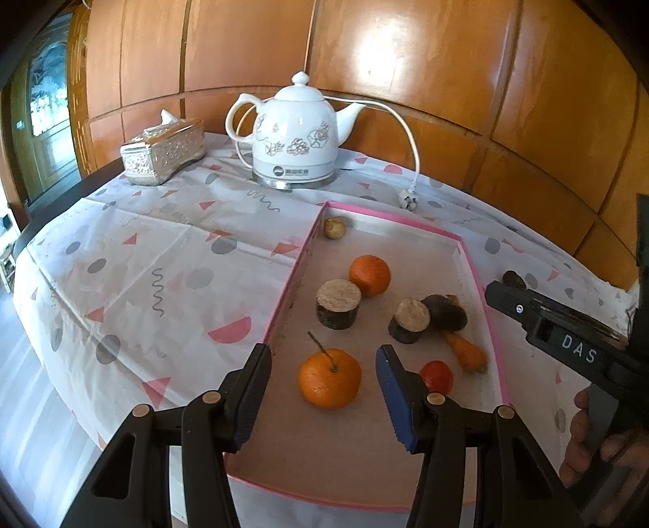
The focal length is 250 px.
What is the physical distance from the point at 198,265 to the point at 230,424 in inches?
8.34

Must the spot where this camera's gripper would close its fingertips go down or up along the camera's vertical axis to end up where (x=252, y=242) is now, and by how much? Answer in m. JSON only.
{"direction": "up", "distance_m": 0.081}

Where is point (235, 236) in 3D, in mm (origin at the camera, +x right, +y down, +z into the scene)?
(-101, -54, 278)

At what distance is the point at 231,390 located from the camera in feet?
0.258

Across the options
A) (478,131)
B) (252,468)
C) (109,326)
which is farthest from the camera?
(478,131)

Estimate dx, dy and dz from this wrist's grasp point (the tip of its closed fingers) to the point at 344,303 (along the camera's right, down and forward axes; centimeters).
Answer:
(1.8, -1.9, 5.9)

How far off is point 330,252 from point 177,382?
0.199 metres

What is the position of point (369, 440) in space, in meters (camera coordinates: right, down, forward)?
(0.032, 0.106, 0.142)

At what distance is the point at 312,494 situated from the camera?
113mm

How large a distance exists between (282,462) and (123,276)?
0.813ft

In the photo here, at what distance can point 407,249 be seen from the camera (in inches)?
11.58

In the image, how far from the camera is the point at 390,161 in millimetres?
463

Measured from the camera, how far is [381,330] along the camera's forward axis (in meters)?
0.208

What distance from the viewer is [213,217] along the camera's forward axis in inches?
12.00

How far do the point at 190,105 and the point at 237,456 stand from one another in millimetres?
761

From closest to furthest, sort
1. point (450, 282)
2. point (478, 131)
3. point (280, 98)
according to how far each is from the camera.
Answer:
point (450, 282)
point (280, 98)
point (478, 131)

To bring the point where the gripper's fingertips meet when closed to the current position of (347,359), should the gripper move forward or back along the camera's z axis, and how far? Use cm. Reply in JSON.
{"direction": "forward", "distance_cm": 2.0}

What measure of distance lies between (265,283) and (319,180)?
0.781 feet

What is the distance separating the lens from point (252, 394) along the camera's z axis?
0.082m

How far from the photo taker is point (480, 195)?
436mm

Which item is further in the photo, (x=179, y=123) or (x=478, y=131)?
(x=179, y=123)

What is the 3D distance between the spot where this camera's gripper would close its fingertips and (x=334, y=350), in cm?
2.8

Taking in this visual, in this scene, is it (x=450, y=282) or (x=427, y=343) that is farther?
(x=450, y=282)

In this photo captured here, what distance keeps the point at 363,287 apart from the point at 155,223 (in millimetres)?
293

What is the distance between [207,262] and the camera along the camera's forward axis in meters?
0.245

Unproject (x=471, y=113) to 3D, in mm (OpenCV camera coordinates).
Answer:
(289, -326, 333)

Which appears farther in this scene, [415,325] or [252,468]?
[415,325]
